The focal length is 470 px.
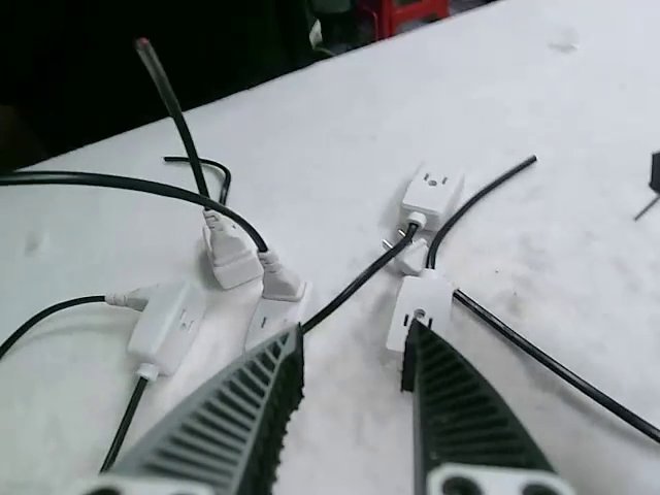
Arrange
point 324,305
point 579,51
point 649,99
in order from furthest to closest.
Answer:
1. point 579,51
2. point 649,99
3. point 324,305

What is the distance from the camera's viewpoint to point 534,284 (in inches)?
9.44

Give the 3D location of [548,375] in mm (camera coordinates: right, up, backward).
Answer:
(103, -60, -213)

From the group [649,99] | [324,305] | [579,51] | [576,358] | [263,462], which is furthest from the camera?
[579,51]

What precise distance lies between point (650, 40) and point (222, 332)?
1.188 ft

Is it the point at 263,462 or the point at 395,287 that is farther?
the point at 395,287

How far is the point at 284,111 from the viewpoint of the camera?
1.157 feet

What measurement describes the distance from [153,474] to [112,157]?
34.1cm

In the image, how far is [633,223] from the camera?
0.826 feet

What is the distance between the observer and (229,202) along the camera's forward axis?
1.009ft

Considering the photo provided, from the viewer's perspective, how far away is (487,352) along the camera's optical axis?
0.733 ft

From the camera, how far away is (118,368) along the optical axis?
25.4 centimetres

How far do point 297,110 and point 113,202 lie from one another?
0.150m

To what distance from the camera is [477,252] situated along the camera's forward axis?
0.256 m

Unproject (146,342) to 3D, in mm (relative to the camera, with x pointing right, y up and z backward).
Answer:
(-85, -49, -232)

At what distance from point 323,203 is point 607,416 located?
18.1 cm

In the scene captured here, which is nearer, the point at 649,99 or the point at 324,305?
the point at 324,305

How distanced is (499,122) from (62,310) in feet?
0.991

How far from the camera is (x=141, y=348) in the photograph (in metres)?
0.231

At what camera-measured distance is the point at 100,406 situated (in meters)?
0.242

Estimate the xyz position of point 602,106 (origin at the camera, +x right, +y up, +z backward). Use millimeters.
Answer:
(184, 88, -306)

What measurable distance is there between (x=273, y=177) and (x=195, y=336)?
0.117 m
